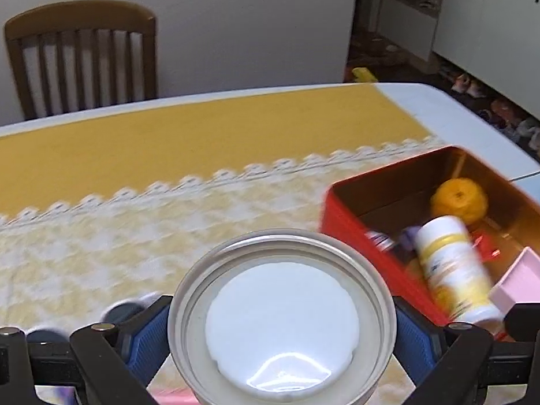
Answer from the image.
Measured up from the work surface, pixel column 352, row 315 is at 165 millimetres.
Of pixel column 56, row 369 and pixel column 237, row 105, pixel column 237, row 105 is lower.
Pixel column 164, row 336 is 163 millimetres above the work surface.
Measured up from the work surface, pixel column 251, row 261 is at 164 millimetres.
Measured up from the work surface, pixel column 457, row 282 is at 50 millimetres.
